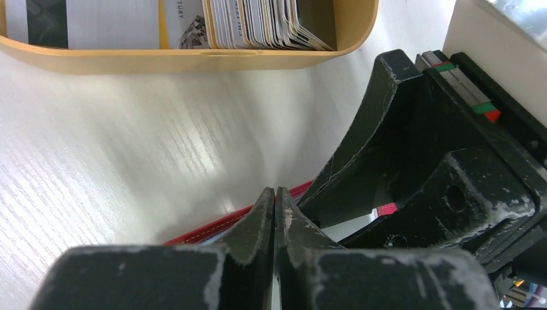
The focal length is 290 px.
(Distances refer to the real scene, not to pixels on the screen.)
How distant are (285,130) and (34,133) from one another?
0.128m

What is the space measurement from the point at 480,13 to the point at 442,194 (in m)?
0.060

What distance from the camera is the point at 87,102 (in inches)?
5.34

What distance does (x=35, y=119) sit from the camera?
12.7cm

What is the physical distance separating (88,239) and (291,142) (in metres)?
0.123

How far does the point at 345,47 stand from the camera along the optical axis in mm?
161

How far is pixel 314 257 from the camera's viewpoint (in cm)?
3.2

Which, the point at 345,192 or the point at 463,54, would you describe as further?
the point at 345,192

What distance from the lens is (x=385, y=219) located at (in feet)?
0.368

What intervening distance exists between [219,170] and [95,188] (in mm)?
62

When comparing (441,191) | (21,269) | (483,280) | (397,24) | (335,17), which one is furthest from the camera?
(397,24)

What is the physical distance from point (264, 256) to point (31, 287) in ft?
0.414

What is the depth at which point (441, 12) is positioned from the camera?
258 mm

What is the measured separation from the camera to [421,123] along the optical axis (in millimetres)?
116

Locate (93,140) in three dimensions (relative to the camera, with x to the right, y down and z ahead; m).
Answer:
(-0.086, -0.007, 0.137)

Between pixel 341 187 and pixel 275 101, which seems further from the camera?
pixel 275 101

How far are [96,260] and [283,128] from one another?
0.158 metres

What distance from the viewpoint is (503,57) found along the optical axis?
8.7cm

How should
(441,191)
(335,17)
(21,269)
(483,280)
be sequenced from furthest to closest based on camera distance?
(335,17) → (21,269) → (441,191) → (483,280)

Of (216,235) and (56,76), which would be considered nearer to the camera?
(56,76)

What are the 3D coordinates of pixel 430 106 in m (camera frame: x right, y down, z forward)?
(0.059, -0.018, 0.107)

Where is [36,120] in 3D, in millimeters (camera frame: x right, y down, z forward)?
(-104, -15, 127)

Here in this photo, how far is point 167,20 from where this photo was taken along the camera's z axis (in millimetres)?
133
